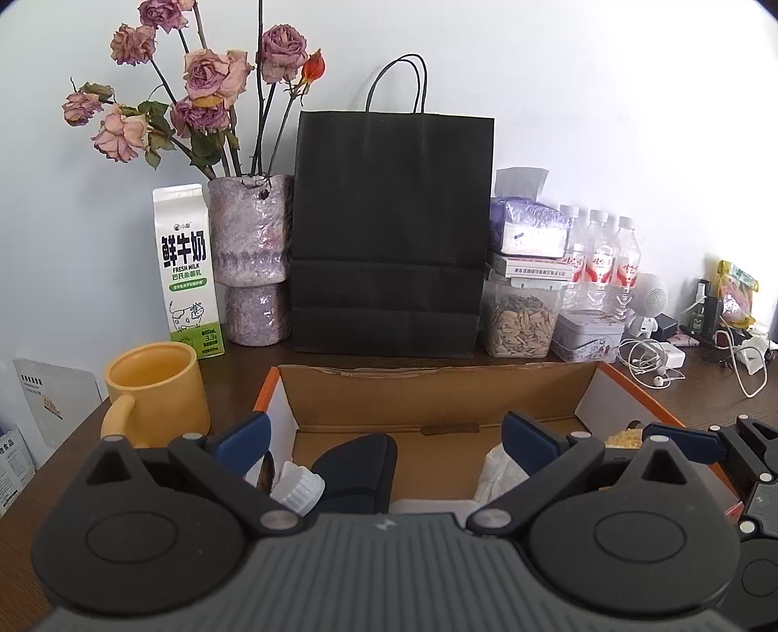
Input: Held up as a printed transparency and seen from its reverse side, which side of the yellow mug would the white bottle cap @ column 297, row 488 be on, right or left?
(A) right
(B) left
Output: B
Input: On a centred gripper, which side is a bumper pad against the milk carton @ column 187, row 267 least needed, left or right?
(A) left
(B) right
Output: B
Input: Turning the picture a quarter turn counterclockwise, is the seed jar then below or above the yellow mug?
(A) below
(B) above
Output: B
